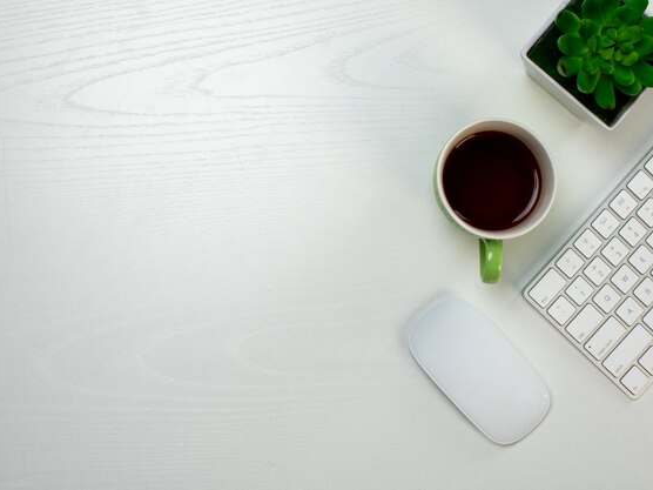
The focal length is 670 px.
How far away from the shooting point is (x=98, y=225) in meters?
0.69

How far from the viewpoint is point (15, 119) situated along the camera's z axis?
2.27 ft

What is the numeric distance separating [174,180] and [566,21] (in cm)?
40

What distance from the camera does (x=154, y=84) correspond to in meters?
0.68

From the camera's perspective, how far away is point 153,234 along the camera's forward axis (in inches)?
26.8

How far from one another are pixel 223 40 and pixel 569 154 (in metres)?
0.36

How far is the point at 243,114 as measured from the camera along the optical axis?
0.68m

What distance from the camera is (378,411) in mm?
663

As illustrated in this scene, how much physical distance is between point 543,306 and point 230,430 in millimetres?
328

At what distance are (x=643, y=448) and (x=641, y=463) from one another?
0.01 m

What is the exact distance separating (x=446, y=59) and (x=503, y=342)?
29 cm

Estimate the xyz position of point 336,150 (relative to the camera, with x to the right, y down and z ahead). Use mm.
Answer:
(10, -94, 672)

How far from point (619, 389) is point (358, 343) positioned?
256mm

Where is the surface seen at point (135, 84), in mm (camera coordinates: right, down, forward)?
(-194, -164, 685)

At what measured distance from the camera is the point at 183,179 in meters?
0.68

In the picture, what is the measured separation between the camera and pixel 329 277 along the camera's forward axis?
0.67m

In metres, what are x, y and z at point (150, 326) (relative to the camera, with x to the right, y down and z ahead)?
(-0.18, 0.08, 0.68)

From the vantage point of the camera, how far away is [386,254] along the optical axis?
26.4 inches
